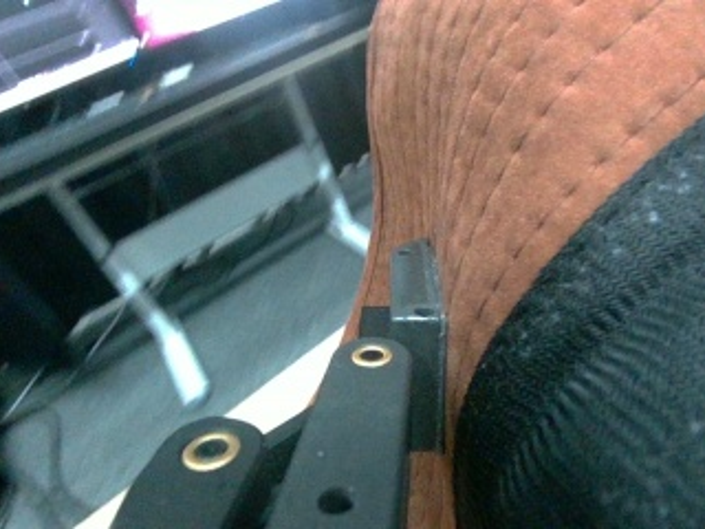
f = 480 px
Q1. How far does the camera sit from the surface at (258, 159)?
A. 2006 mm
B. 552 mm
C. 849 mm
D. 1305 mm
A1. A.

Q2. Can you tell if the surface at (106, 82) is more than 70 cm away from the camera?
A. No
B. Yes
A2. B.

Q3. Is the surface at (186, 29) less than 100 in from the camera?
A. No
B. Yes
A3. B.

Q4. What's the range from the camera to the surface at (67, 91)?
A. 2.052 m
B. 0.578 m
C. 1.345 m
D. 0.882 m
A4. C.

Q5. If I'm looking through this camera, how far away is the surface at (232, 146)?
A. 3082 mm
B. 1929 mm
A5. B.

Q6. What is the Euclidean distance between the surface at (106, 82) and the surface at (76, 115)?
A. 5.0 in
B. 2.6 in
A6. A.

